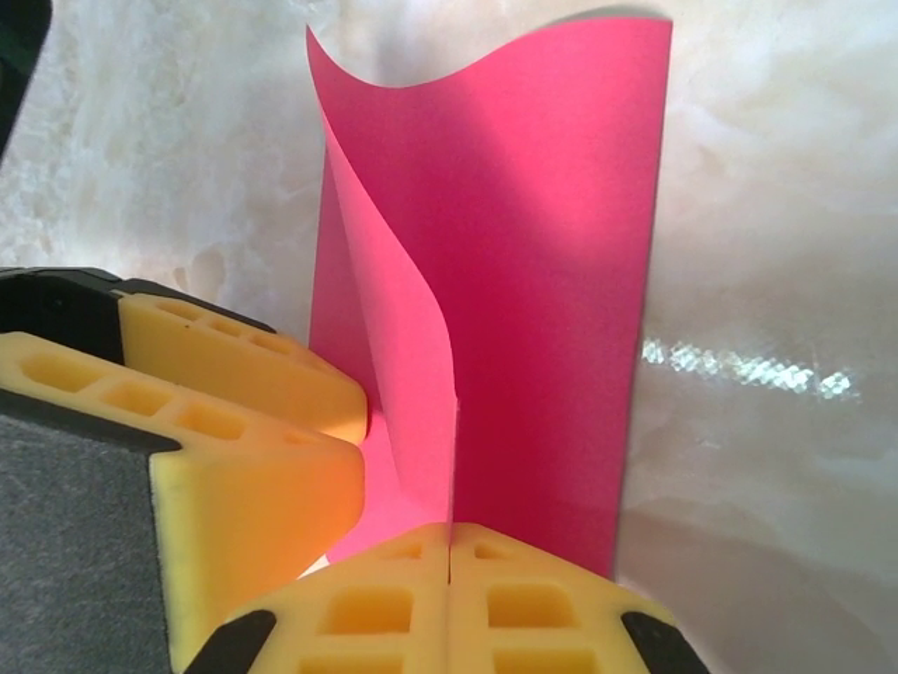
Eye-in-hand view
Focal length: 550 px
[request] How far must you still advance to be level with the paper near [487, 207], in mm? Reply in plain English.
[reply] The axial distance from the jaws to the paper near [487, 207] is 47 millimeters.
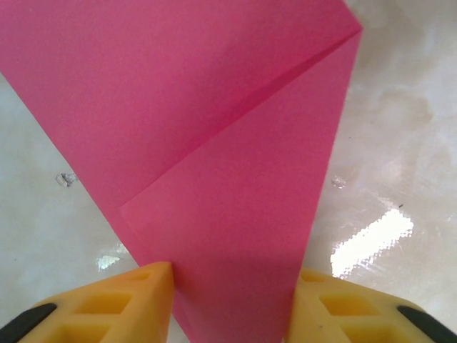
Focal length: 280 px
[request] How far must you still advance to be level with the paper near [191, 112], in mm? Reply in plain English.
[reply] The axial distance from the jaws to the paper near [191, 112] is 15 millimeters.
